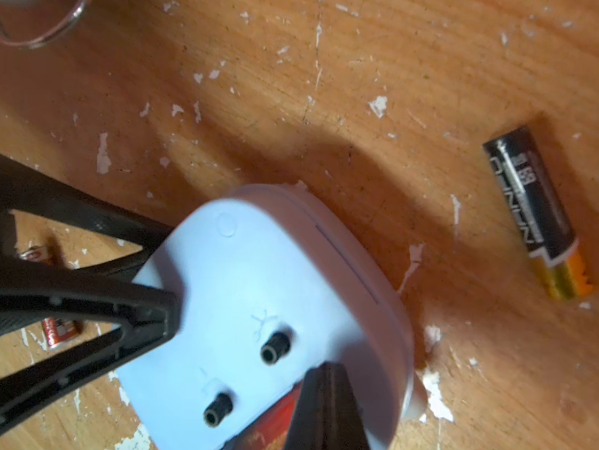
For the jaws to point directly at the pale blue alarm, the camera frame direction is up.
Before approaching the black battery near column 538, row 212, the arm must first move 6 cm right and 3 cm up.
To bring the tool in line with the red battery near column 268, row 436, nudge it left.
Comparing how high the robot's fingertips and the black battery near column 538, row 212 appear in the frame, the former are lower.
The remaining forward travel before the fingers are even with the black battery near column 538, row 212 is 3 cm.
